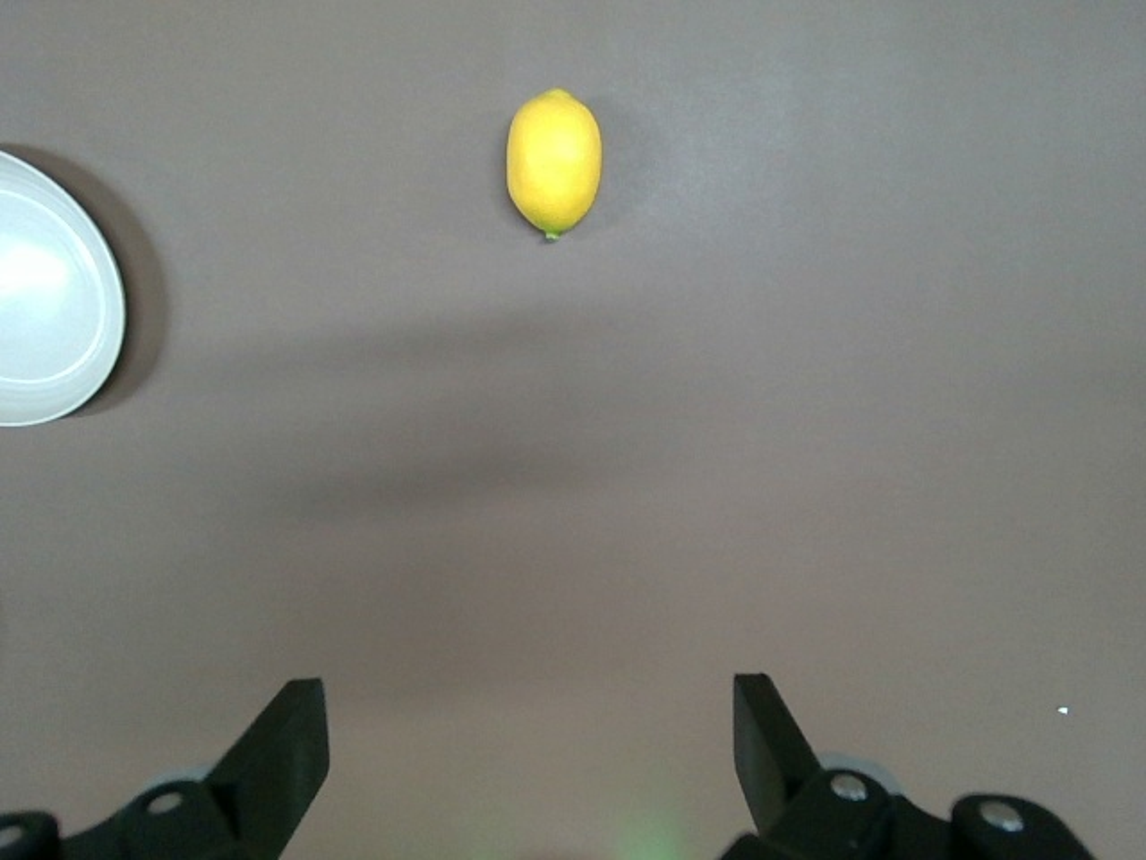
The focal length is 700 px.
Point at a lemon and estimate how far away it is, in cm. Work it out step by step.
Pixel: (555, 135)
Opposite edges: (554, 90), (554, 239)
Span in pixels = 239 - 90 = 149 px
Real span ≈ 9.2 cm
Depth = focal length · real span / span in pixels = 700 · 9.2 / 149 = 43.2 cm
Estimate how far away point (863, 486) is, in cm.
55.5
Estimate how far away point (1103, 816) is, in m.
0.64
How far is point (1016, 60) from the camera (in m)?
0.47
